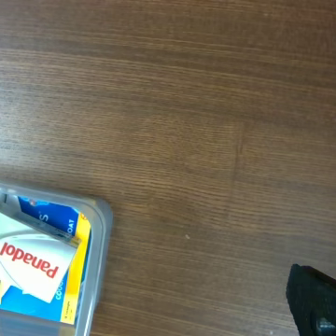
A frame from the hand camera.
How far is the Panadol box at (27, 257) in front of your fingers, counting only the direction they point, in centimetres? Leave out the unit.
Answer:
11.4
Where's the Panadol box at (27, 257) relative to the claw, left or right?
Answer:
left
